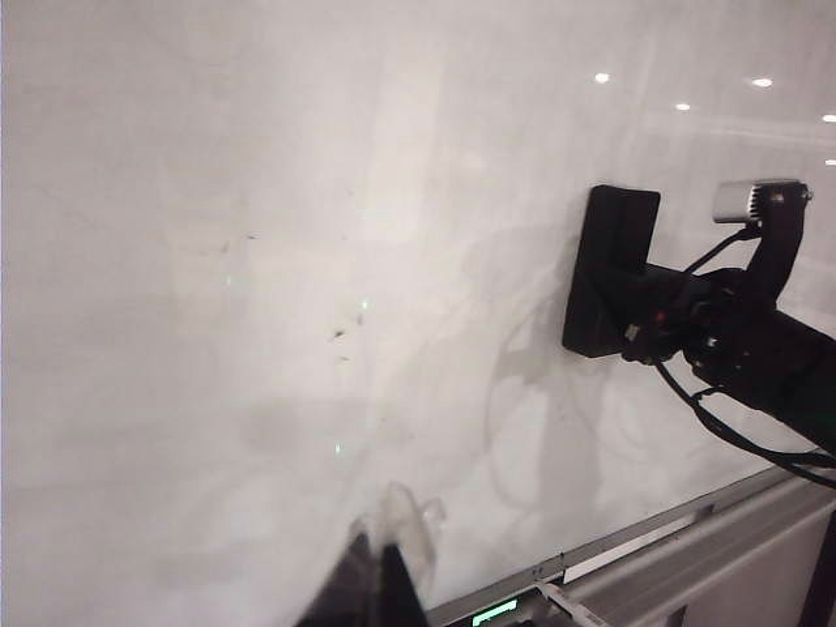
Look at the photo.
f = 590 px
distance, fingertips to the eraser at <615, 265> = 13.5 in
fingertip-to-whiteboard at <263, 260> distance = 8.2 in
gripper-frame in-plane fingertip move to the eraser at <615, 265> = 5.2 in right, 3.4 in down
